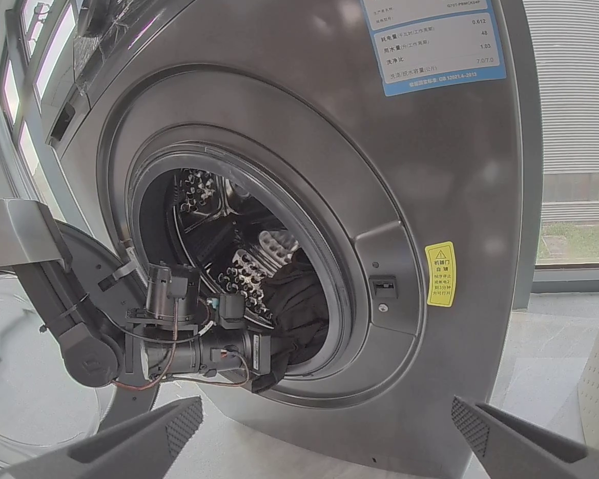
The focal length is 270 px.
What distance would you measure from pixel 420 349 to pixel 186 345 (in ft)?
0.755

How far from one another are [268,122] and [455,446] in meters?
0.436

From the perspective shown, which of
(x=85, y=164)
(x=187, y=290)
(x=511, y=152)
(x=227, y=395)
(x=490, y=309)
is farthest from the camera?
(x=227, y=395)

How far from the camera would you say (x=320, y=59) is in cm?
14.1

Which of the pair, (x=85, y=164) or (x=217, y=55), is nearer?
(x=217, y=55)

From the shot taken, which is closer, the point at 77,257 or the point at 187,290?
the point at 187,290

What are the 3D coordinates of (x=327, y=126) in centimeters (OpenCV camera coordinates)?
(1.7, -7.1, 16.2)

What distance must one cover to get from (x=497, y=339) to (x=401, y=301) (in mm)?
86

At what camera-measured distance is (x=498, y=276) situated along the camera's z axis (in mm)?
149

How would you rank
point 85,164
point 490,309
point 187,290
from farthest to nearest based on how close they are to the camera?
point 85,164 > point 187,290 > point 490,309

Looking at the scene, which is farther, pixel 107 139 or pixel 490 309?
pixel 107 139

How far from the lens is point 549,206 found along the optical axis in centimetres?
54.7

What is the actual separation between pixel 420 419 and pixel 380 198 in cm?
27.6

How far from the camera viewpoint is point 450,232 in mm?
154

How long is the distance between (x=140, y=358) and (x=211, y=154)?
0.211 metres

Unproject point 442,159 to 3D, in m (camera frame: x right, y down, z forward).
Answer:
(0.080, -0.047, 0.137)

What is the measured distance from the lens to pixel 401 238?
0.175 metres

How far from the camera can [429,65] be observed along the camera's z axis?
0.385 feet

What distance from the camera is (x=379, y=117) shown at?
0.469 ft

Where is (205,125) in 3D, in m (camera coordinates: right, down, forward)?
(-0.078, -0.094, 0.208)

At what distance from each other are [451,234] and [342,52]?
0.128 metres

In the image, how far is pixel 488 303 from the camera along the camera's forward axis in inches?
6.29

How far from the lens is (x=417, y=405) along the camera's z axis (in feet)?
0.812
